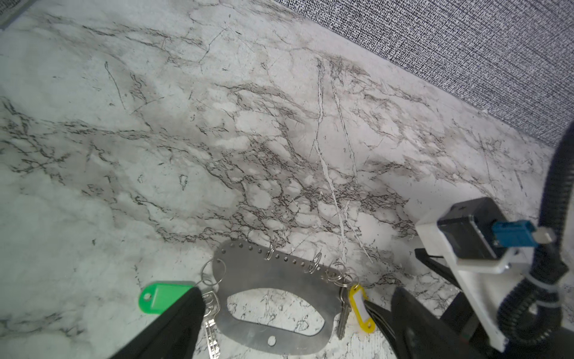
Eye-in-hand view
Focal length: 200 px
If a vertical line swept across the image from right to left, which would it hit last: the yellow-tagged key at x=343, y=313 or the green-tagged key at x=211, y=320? The green-tagged key.
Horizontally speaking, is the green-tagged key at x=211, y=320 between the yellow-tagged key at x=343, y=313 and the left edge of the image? Yes.
